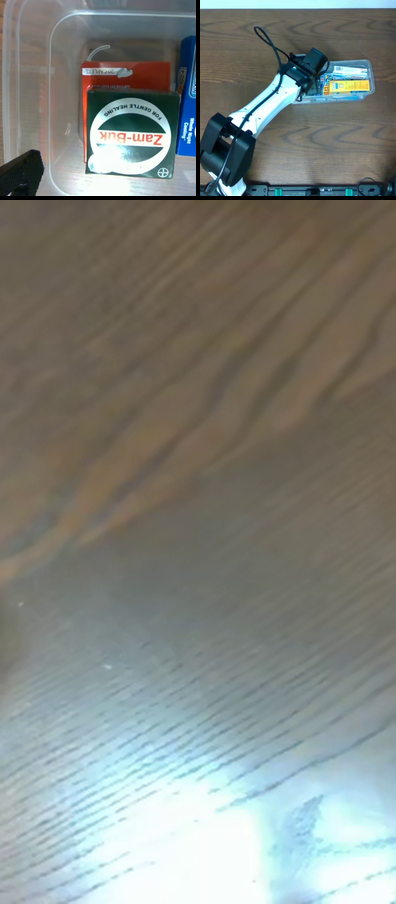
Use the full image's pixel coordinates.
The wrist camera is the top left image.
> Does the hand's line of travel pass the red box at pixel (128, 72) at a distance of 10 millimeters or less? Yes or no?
No.
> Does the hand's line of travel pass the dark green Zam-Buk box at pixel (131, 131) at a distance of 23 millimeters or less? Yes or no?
Yes.
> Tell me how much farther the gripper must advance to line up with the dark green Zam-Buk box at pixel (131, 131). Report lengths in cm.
3.4 centimeters.
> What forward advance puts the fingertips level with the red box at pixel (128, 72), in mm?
72 millimeters.
